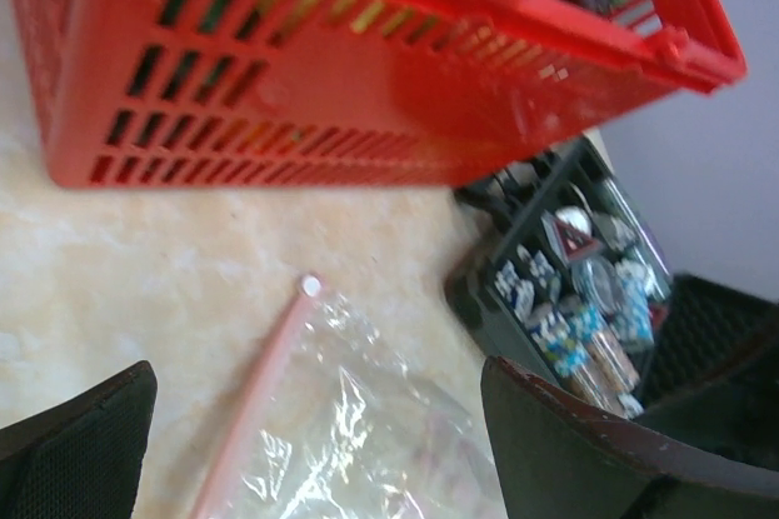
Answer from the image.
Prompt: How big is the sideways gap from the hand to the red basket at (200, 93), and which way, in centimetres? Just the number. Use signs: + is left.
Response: 5.6

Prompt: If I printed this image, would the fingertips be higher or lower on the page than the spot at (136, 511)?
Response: higher

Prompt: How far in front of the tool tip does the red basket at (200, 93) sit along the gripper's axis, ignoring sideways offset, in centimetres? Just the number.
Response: 15.1

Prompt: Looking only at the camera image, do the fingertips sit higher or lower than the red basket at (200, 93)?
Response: lower

